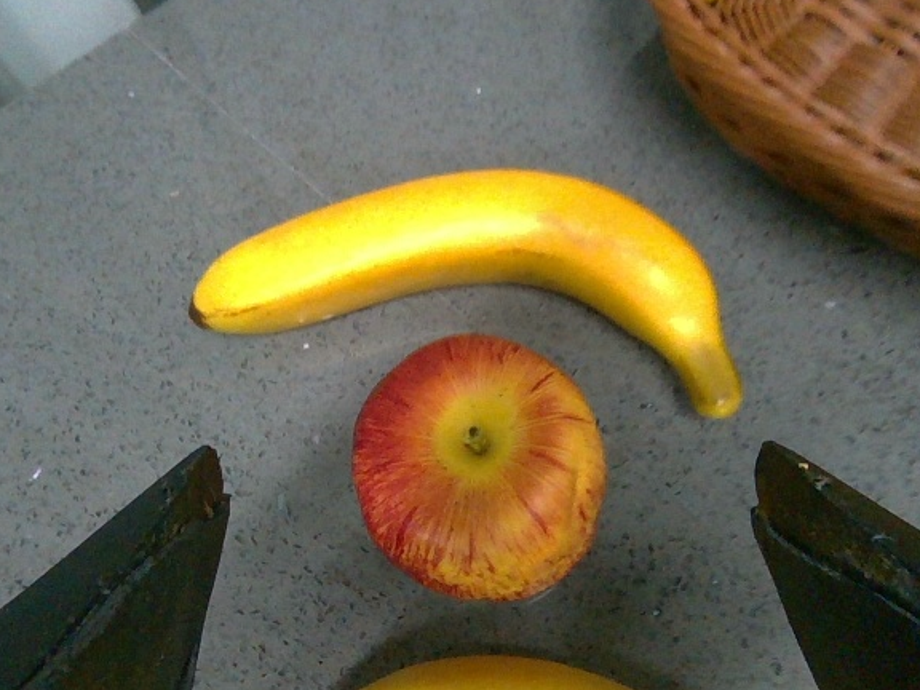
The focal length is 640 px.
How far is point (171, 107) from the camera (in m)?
0.322
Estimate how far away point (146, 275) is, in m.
0.272
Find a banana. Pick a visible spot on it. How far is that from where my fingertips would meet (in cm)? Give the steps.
Where the fingertips would meet: pixel (473, 453), depth ~ 10.2 cm
Banana: pixel (569, 237), depth ~ 21.4 cm
Ahead = object depth - fingertip depth = 21.4 - 10.2 = 11.2 cm
Right of the fingertips ~ 4.2 cm
Down from the fingertips ~ -4.9 cm
Distance = sqrt(ahead**2 + right**2 + down**2) = sqrt(11.2**2 + 4.2**2 + (-4.9)**2) = 12.9 cm
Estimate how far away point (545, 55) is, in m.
0.305
